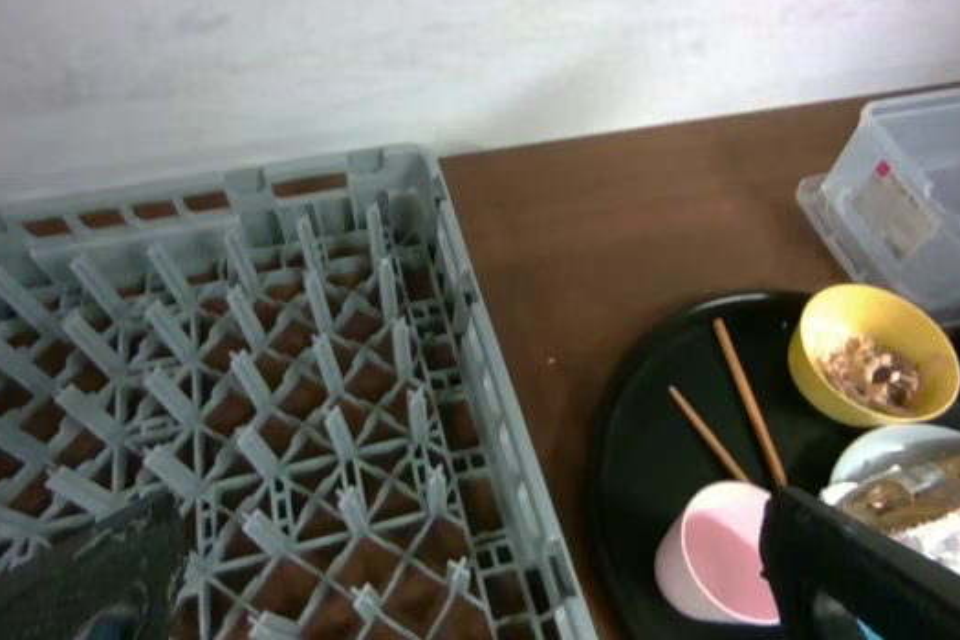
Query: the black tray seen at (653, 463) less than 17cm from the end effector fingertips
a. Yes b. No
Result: b
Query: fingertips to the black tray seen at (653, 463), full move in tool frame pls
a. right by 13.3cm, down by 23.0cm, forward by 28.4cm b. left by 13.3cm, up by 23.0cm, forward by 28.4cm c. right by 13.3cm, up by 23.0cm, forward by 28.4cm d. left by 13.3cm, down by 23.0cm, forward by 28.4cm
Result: a
